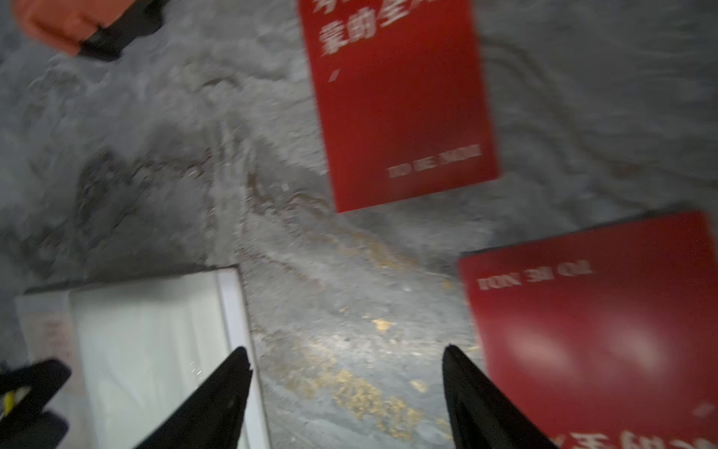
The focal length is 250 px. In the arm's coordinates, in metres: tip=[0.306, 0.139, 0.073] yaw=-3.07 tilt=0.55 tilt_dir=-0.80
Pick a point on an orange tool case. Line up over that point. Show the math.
Orange tool case: pixel (91, 28)
Going straight down, the gripper lands at: (387, 302)
Gap right in the image ≈ -0.223 m
Gap up in the image ≈ 0.179 m
Image right, in the arm's axes = (cos(yaw), sin(yaw)) = (cos(-3.07), sin(-3.07)) = (-0.997, -0.072)
Image up, in the arm's axes = (-sin(yaw), cos(yaw)) = (0.072, -0.997)
Move = gap right × image right + gap up × image up = -0.223 × (-0.997, -0.072) + 0.179 × (0.072, -0.997) = (0.235, -0.162) m
New position = tip + move = (0.306, 0.139) + (0.235, -0.162) = (0.541, -0.023) m
Length of the move = √(0.235² + (-0.162)²) = 0.285 m
Lined up before moving (within 0.02 m)? 0.285 ≥ 0.02, so no
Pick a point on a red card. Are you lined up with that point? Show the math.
Red card: pixel (402, 103)
Going straight down, the gripper lands at: (387, 302)
Gap right in the image ≈ 0.009 m
Gap up in the image ≈ 0.110 m
Image right, in the arm's axes = (cos(yaw), sin(yaw)) = (cos(-3.07), sin(-3.07)) = (-0.997, -0.072)
Image up, in the arm's axes = (-sin(yaw), cos(yaw)) = (0.072, -0.997)
Move = gap right × image right + gap up × image up = 0.009 × (-0.997, -0.072) + 0.110 × (0.072, -0.997) = (-0.001, -0.110) m
New position = tip + move = (0.306, 0.139) + (-0.001, -0.110) = (0.305, 0.029) m
Length of the move = √((-0.001)² + (-0.110)²) = 0.110 m
Lined up (within 0.02 m)? 0.110 ≥ 0.02, so no
